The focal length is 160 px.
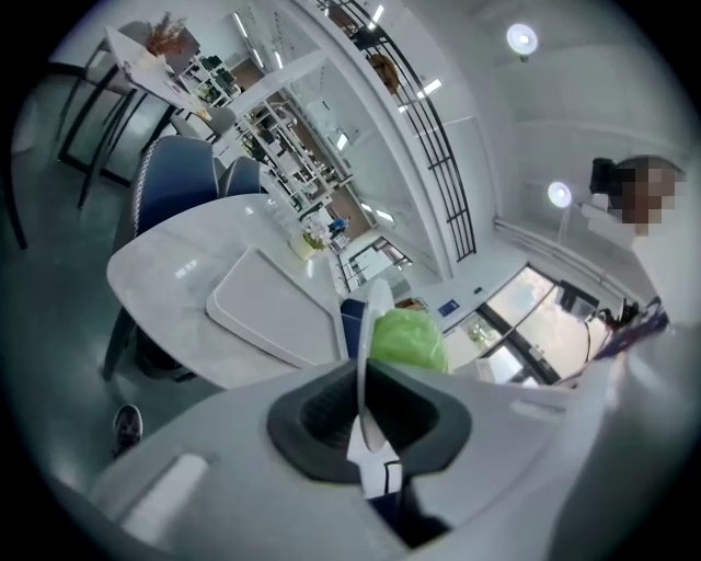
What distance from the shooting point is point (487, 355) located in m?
2.78

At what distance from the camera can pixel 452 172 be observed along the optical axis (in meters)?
3.00

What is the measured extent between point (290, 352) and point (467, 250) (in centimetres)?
517.1

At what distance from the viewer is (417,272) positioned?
503.3 centimetres

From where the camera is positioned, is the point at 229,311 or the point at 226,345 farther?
the point at 229,311

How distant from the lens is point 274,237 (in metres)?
0.64

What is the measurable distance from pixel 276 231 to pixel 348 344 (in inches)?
23.87

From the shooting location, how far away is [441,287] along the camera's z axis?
421.1cm

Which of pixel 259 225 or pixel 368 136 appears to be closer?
pixel 259 225

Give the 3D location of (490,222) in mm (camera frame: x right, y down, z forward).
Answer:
(3887, -1660, 3978)

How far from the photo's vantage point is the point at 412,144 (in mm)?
2351

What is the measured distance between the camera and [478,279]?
3.74 meters

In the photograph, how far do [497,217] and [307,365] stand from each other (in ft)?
19.57

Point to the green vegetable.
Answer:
[408, 339]

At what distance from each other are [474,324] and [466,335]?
13.75 inches

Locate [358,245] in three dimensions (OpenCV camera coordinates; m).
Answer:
(0.022, -1.415, 6.942)

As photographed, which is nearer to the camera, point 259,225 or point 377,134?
point 259,225

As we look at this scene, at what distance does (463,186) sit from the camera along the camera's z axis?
3.25m
